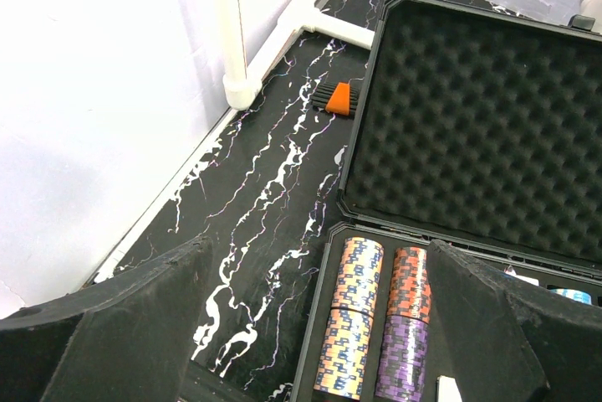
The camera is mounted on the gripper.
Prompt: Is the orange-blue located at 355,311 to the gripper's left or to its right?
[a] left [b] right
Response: b

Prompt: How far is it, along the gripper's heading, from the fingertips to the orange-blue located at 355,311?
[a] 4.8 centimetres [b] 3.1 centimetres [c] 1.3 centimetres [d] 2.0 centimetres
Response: a

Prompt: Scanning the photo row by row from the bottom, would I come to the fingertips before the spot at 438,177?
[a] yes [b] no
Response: a

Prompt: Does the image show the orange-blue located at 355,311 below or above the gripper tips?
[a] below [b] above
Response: a

